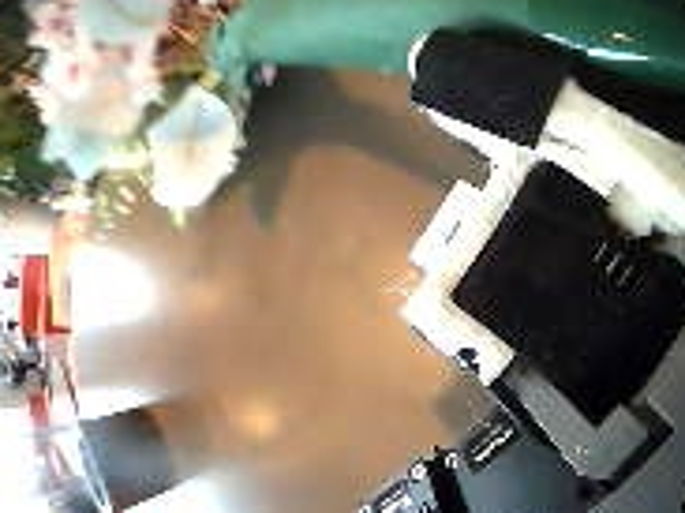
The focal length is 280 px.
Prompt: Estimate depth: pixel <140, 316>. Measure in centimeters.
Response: It's 29.0cm away.

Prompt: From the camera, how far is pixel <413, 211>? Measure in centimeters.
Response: Approximately 16.9cm.

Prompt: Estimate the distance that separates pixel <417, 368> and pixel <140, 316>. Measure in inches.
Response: Around 12.6in, point to point.

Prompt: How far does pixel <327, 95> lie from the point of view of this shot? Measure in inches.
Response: The depth is 8.7in.

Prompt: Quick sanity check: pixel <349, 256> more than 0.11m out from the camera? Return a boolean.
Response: true

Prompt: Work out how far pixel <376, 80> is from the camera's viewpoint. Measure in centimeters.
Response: That's 20.2cm.

